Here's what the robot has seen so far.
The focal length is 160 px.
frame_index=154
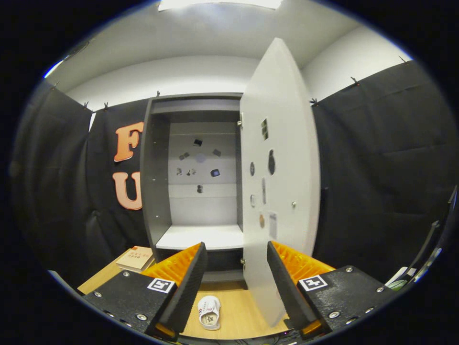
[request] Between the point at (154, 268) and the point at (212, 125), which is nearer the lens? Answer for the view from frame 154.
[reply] The point at (154, 268)
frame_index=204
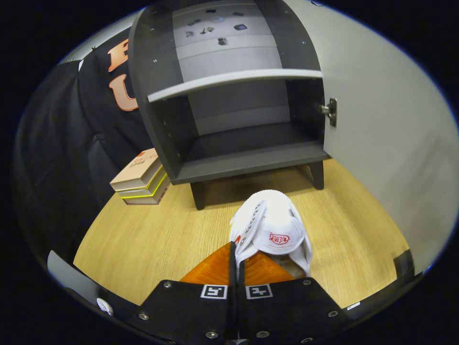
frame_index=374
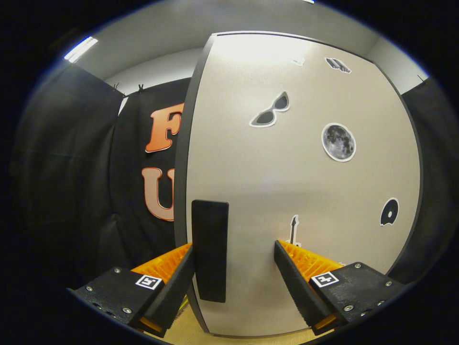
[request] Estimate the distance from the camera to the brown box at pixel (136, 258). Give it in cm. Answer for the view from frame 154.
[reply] 57.2 cm
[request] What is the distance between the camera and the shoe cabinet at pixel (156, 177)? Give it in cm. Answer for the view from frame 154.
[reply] 57.5 cm
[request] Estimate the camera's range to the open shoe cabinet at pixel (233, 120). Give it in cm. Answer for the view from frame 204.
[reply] 50.1 cm
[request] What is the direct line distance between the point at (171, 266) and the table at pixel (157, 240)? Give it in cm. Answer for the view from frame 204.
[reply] 9.3 cm
